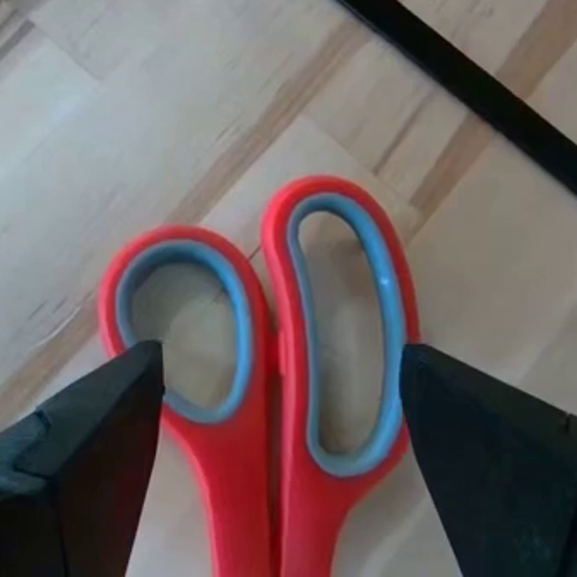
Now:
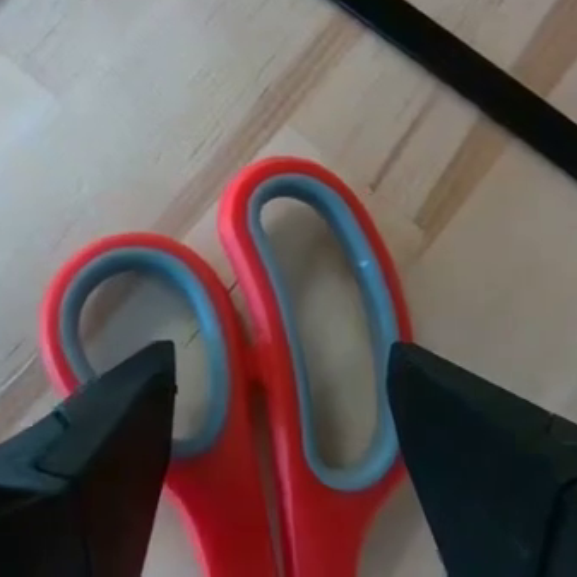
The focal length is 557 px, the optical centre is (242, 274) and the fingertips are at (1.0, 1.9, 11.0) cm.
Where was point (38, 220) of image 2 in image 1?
[81, 191]
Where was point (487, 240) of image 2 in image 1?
[472, 221]
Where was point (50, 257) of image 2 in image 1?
[92, 225]
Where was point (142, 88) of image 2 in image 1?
[176, 76]
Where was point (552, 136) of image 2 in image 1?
[532, 137]
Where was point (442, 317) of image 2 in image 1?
[439, 298]
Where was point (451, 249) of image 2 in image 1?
[442, 228]
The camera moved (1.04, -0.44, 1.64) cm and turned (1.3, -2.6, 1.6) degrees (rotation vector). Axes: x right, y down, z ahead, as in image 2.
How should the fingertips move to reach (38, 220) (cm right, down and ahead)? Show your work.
Match in image 1: (81, 191)
Lens distortion: small
With the camera's turn undone = (81, 191) rotated by (-1.3, 2.6, -1.6) degrees = (106, 209)
Disparity in x = 106 - 38 = 68 px
Pixels from centre = 106 - 242 = -136 px
Depth = (focal length * move right - pixels from centre * move ahead) / disparity = (557 * 1.04 - (-136) * 1.64) / 68 = (579.28 - (-223.04)) / 68 = 802.32 / 68 = 11.8 cm
Right of the camera = (x - centre x) * depth / focal length = (38 - 242) * 11.8 / 557 = -4.3 cm
Down from the camera = (y - centre y) * depth / focal length = (220 - 274) * 11.8 / 557 = -1.1 cm
Offset = (right, down, depth) - fingertips = (-4.3, -1.1, 11.8) - (1.0, 1.9, 11.0) = (-5.3, -3.0, 0.8) cm
Is that point where the fingertips would close? no
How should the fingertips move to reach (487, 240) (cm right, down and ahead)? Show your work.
Match in image 1: (472, 221)
Lens distortion: small
With the camera's turn undone = (472, 221) rotated by (-1.3, 2.6, -1.6) degrees = (500, 226)
Disparity in y = 226 - 240 = -14 px
Pixels from centre = 226 - 274 = -48 px
Depth = (focal length * move down - pixels from centre * move ahead) / disparity = (557 * (-0.44) - (-48) * 1.64) / (-14) = (-245.08 - (-78.72)) / (-14) = -166.36 / (-14) = 11.9 cm
Right of the camera = (x - centre x) * depth / focal length = (487 - 242) * 11.9 / 557 = 5.2 cm
Down from the camera = (y - centre y) * depth / focal length = (240 - 274) * 11.9 / 557 = -0.7 cm
Offset = (right, down, depth) - fingertips = (5.2, -0.7, 11.9) - (1.0, 1.9, 11.0) = (4.2, -2.6, 0.9) cm
Is that point where the fingertips would close? no
